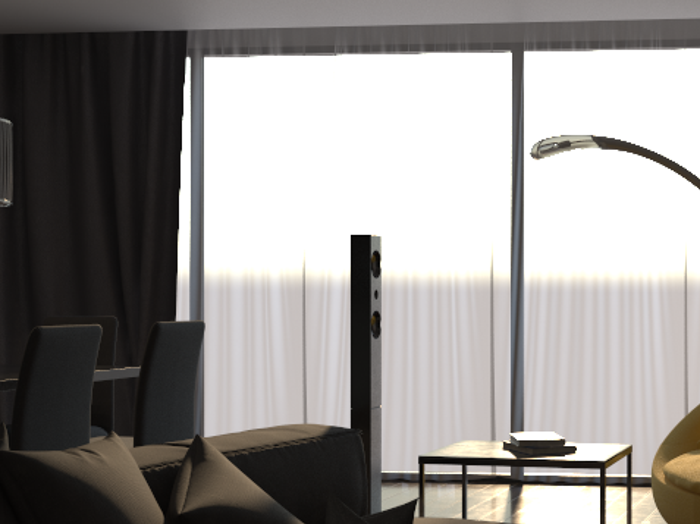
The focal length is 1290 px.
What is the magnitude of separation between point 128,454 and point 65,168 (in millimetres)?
5060

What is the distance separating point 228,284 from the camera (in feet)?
25.3

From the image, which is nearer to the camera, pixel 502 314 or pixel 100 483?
pixel 100 483

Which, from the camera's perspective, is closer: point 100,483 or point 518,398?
point 100,483

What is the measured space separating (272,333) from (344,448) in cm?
374

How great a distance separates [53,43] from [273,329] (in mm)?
2058

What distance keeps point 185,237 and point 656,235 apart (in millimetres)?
2717

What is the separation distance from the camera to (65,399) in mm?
4564

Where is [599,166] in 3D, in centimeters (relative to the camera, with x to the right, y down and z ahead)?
(138, -54, 714)

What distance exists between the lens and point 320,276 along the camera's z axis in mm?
7627

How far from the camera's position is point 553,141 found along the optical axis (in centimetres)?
555

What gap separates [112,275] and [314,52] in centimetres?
173

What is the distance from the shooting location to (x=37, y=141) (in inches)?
310

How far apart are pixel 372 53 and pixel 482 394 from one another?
80.0 inches

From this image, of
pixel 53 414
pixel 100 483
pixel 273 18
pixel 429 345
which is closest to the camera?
pixel 100 483

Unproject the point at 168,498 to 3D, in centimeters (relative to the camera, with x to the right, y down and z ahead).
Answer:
(-43, 57, 324)

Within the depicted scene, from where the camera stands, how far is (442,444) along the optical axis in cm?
734

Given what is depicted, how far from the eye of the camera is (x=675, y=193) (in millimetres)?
6999

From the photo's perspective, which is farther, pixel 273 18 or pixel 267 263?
pixel 267 263

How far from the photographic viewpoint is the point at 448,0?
6368 mm

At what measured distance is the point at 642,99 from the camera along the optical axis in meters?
7.05

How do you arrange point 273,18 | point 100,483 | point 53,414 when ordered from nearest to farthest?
point 100,483 < point 53,414 < point 273,18

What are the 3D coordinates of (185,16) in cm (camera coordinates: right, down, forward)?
(-82, -126, 702)
